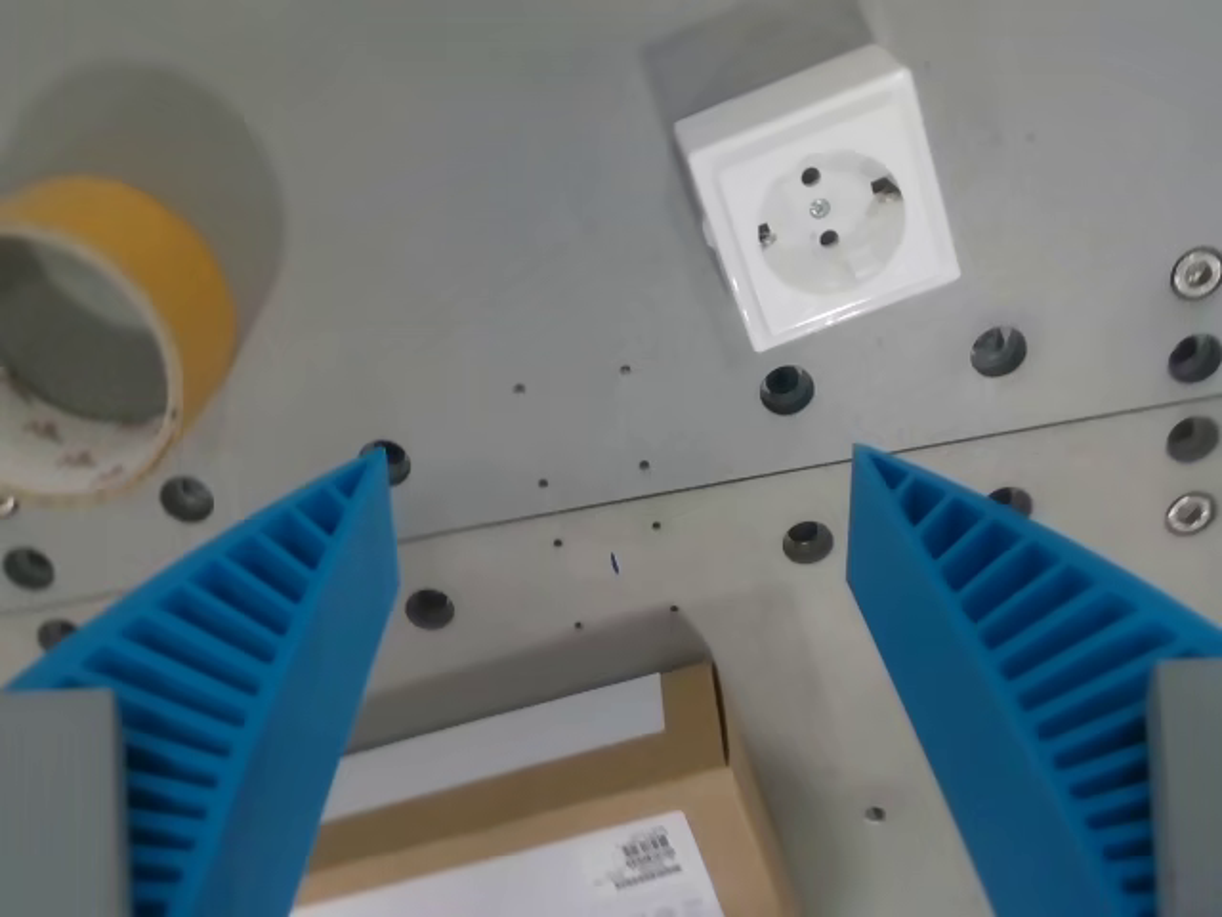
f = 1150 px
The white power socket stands 52 mm high.
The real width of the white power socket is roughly 63 mm.
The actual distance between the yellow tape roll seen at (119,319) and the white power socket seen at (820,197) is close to 225 mm.
